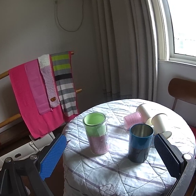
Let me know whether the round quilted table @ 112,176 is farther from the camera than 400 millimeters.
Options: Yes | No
No
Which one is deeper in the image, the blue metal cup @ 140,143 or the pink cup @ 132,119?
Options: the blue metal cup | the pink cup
the pink cup
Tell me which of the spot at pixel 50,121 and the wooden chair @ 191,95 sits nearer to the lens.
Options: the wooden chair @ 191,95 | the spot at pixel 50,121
the wooden chair @ 191,95
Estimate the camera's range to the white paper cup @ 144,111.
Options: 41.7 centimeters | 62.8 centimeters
41.7 centimeters
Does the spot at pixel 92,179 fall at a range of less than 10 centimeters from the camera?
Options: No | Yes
No
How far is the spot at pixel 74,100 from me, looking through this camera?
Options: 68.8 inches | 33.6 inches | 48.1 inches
48.1 inches
